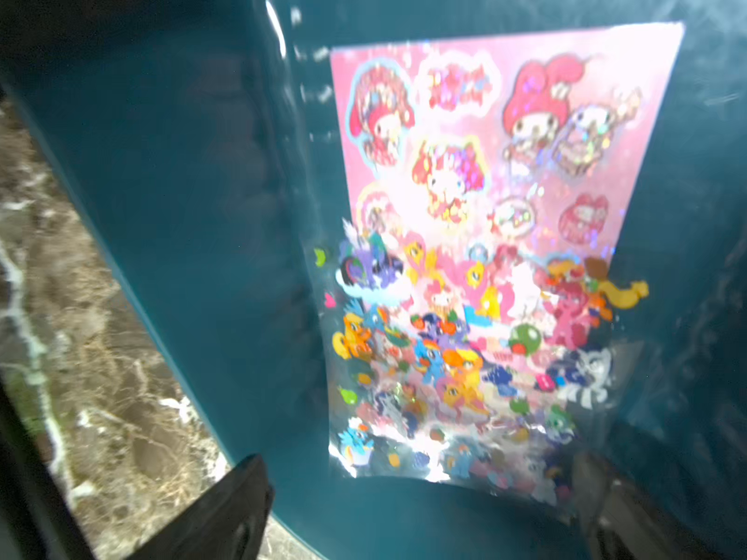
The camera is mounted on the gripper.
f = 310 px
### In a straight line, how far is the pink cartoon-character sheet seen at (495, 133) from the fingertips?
10.1 cm

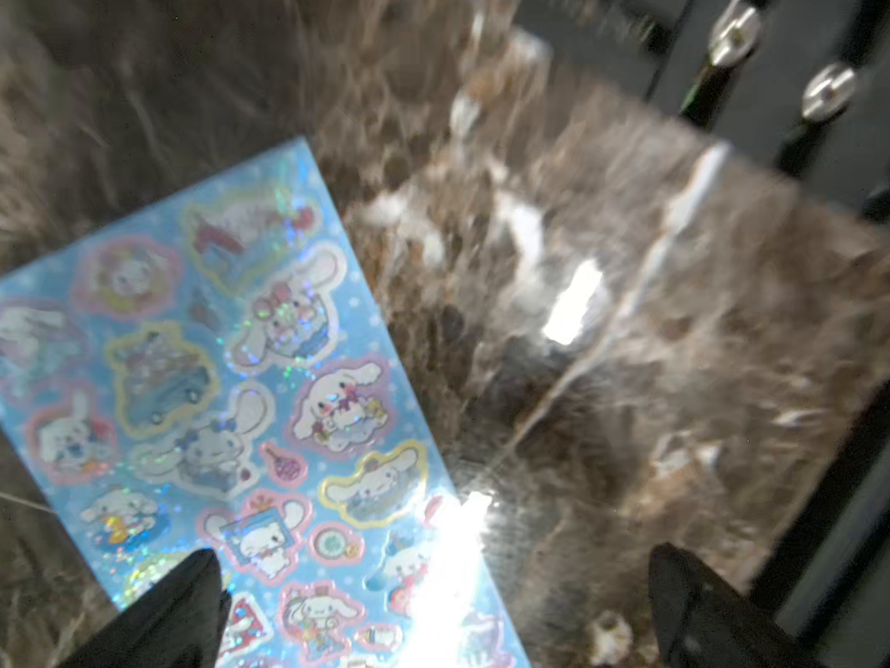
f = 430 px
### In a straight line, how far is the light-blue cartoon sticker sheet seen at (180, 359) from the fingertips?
7.1 cm

